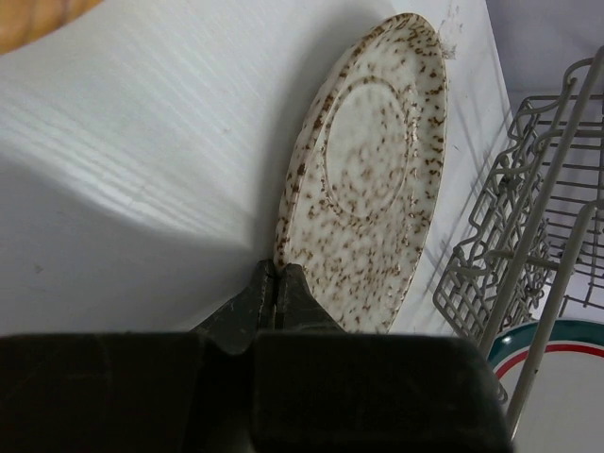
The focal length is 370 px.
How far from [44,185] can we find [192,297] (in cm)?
5.8

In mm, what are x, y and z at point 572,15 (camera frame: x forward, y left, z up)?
(229, -173, 134)

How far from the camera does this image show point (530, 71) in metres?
0.271

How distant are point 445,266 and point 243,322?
0.229 meters

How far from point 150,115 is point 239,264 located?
0.061 meters

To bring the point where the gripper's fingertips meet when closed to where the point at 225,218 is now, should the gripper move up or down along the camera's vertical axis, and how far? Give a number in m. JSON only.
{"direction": "up", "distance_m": 0.021}

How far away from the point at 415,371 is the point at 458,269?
26.1 centimetres

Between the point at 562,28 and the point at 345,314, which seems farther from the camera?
the point at 562,28

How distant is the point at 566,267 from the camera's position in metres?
0.171

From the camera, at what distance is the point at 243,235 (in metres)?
0.140

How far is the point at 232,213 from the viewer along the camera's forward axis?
0.441ft

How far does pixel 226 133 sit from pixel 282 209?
33 millimetres

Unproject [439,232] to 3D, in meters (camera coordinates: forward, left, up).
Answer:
(0.258, -0.101, -0.002)

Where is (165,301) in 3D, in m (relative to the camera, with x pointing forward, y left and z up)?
(0.123, 0.043, -0.024)

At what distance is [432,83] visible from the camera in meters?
0.186

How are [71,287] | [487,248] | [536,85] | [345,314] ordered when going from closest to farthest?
[71,287]
[345,314]
[536,85]
[487,248]

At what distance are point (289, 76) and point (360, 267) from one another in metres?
0.097

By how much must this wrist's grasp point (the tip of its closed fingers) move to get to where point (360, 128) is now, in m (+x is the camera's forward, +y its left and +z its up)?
(0.016, -0.035, 0.062)

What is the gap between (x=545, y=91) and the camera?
28.3 cm

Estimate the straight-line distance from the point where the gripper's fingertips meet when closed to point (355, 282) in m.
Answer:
0.052

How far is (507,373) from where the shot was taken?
1.157 ft

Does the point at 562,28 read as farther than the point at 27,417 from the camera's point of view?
Yes

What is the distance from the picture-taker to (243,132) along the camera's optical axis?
0.426 ft

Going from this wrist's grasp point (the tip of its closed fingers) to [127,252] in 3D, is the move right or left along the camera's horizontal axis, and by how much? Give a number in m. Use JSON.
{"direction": "left", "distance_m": 0.045}

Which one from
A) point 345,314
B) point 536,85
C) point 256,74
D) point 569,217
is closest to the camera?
point 256,74

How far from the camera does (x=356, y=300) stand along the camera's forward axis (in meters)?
0.189
